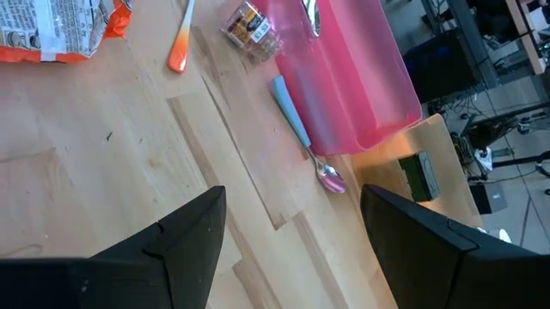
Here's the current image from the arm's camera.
Query: The small jar doesn't move, so does the snack bag at (54, 30) have to travel farther from the camera or closer to the camera to get to it?
Result: farther
Query: In the camera view, which way is the small jar from the snack bag at (54, 30): left or right?
Result: right
Query: To narrow the gap to the snack bag at (54, 30), which vertical direction should the gripper move in the picture?
Result: up
